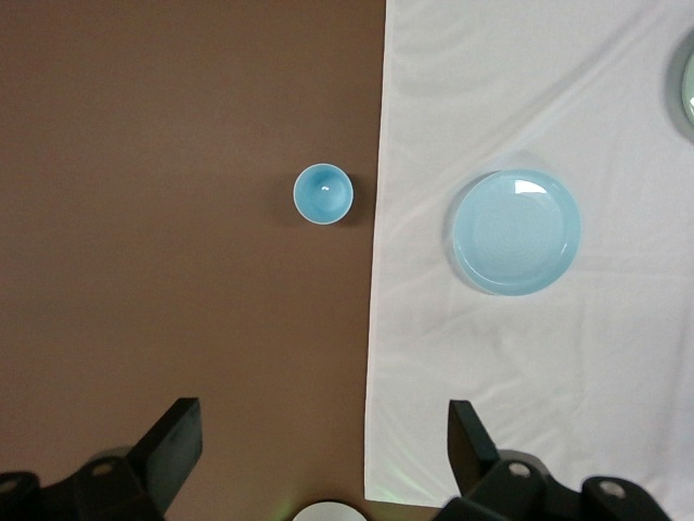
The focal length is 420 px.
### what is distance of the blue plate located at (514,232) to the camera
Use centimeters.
61.6

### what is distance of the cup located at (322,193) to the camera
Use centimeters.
60.9

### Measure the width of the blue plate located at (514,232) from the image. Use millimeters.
191

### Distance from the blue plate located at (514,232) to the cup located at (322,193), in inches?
11.3

